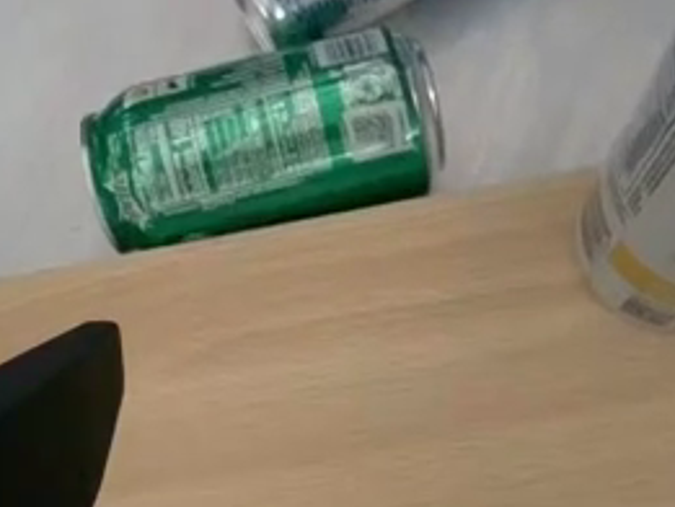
Question: How far into the scene is the green can, counting from the camera?
Answer: ~28.5 cm

Question: The green can, length end to end?
Answer: ~12.2 cm

Question: Estimate the green can's real width, not how big it looks in the image.
Answer: ~6.0 cm

